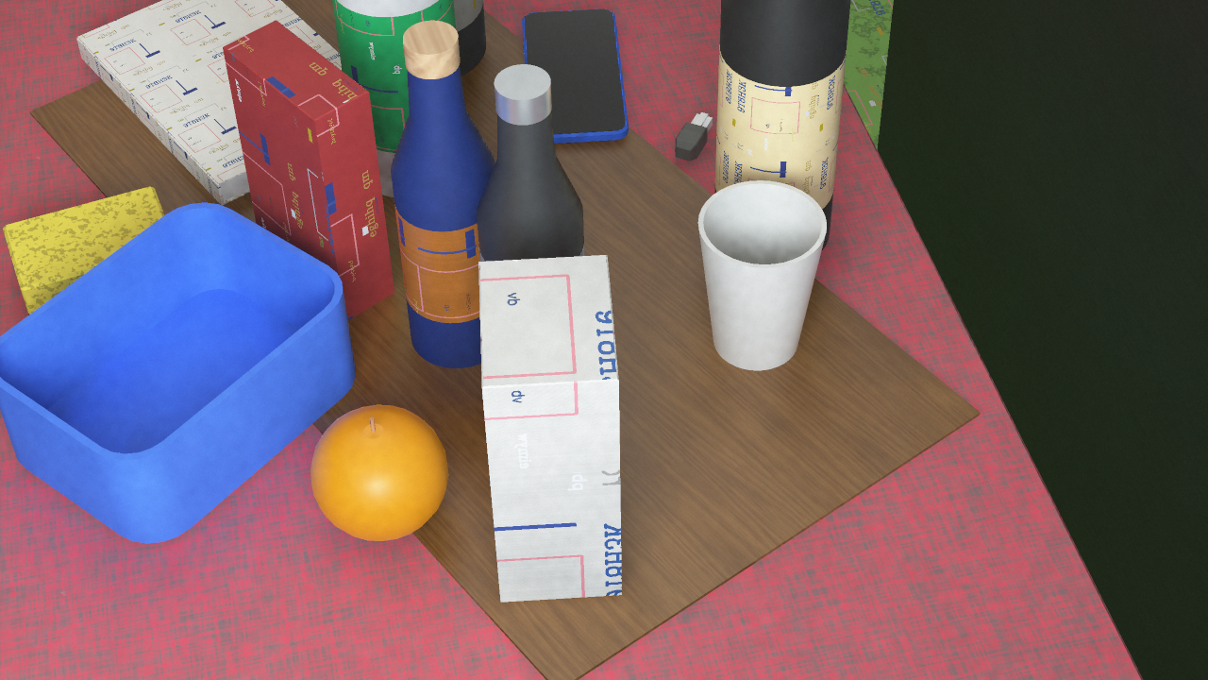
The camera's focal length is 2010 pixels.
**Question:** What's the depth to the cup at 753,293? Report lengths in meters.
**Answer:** 1.168

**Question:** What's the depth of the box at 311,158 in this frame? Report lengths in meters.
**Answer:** 1.172

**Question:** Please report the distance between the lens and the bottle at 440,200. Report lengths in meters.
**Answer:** 1.133

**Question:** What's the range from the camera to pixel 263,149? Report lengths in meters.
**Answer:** 1.222

